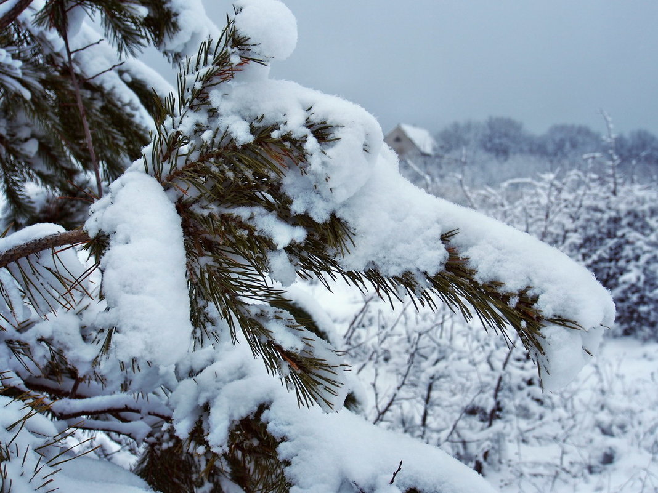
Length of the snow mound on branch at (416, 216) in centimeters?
38.2cm
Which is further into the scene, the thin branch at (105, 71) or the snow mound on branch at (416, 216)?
the thin branch
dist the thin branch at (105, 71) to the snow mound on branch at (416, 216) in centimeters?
60.6cm
